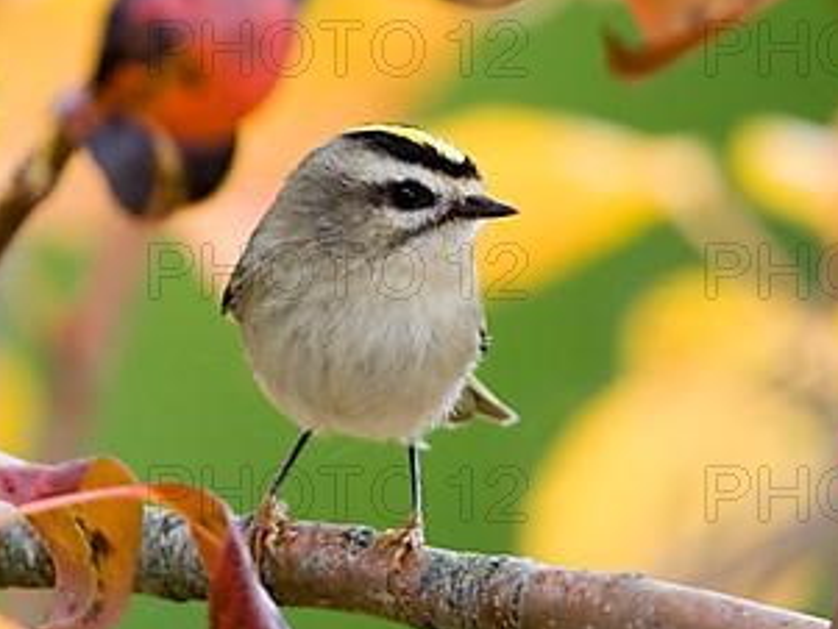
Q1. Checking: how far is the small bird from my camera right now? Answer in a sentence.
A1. The depth at the small bird is 650mm.

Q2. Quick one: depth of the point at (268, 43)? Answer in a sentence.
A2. The distance between the lens and the point at (268, 43) is 293mm.

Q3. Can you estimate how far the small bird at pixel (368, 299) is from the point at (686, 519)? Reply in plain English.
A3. Straight-line distance, the point at (686, 519) to the small bird at pixel (368, 299): 101mm.

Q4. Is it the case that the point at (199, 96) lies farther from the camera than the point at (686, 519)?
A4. No

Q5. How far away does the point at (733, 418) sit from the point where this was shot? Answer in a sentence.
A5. The distance between the camera and the point at (733, 418) comes out to 564mm.

